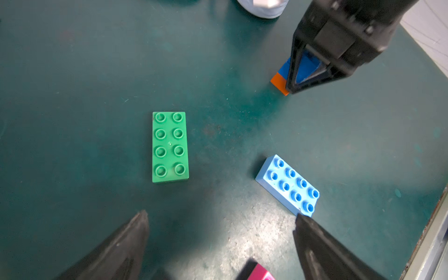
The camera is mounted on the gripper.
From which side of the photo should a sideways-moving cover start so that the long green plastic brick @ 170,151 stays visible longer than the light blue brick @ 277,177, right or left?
right
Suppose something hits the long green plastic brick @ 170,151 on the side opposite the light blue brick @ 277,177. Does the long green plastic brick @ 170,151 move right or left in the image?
right
